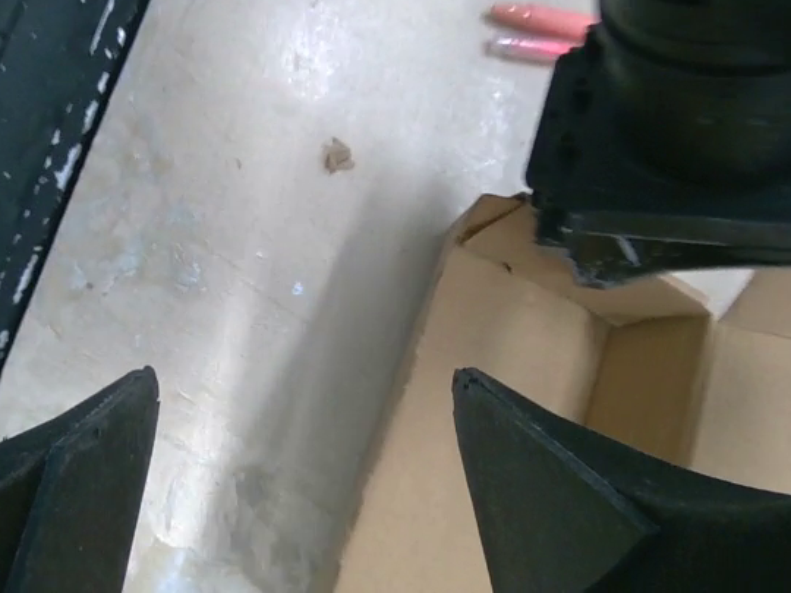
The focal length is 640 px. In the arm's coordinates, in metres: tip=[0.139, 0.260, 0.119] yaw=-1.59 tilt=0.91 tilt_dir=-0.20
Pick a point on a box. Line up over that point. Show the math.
Box: at (771, 394)
Spot straight below the gripper: (244, 334)
Offset right in the image ≈ 0.189 m
Offset up in the image ≈ -0.020 m
Image right, in the arm's axes = (cos(yaw), sin(yaw)) = (cos(-1.59), sin(-1.59)) = (-0.019, -1.000)
Image up, in the arm's axes = (-sin(yaw), cos(yaw)) = (1.000, -0.019)
Move = offset right · image right + offset up · image up = 0.189 · (-0.019, -1.000) + (-0.020) · (1.000, -0.019) = (-0.024, -0.189) m
Goal = tip + move = (0.139, 0.260) + (-0.024, -0.189) = (0.115, 0.071) m
Length of the move = √((-0.024)² + (-0.189)²) = 0.191 m
Lined up before moving (within 0.02 m)? 0.191 ≥ 0.02, so no
